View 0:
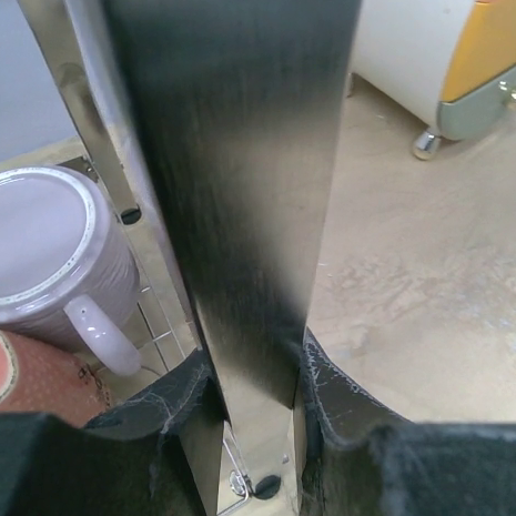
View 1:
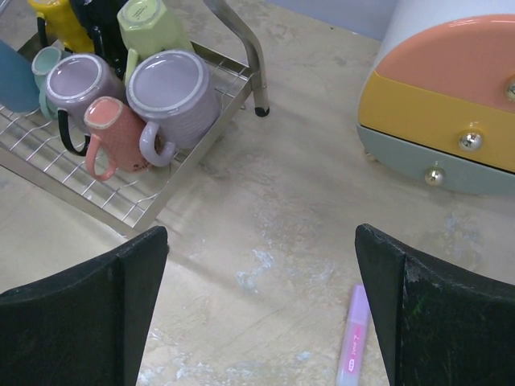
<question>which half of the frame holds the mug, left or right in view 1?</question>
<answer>left</answer>
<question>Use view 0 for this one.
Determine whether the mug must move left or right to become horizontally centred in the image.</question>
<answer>right</answer>
